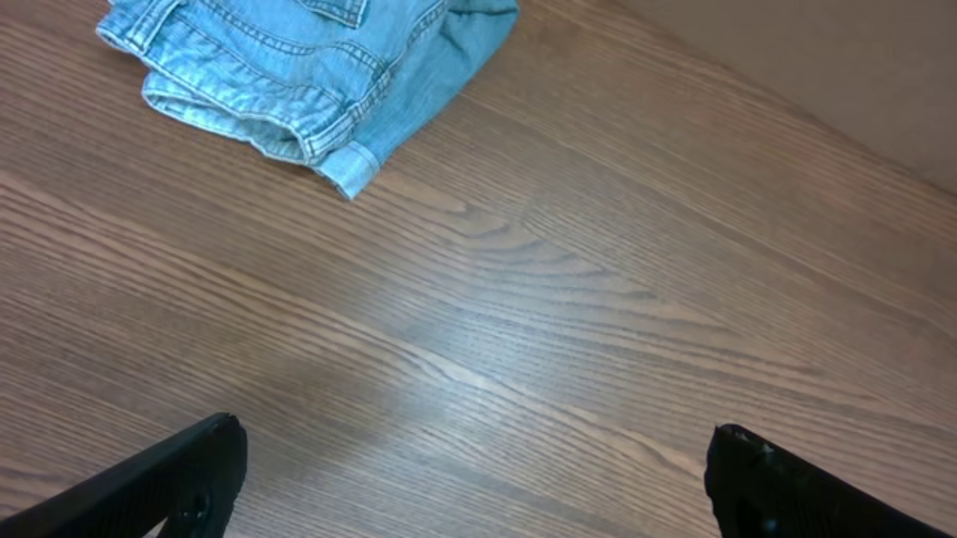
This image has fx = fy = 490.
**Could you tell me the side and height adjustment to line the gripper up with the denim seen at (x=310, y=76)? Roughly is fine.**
11 cm left, then 5 cm up

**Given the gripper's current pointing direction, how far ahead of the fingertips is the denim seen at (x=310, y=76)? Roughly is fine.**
28 cm

